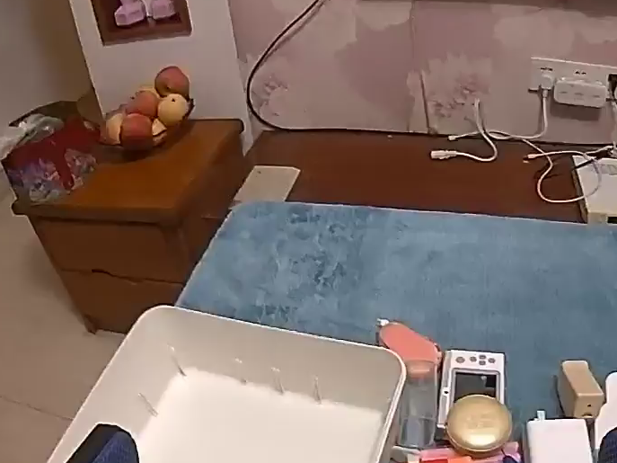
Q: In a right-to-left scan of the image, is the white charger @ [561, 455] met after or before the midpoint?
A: before
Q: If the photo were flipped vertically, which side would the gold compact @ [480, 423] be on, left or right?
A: right
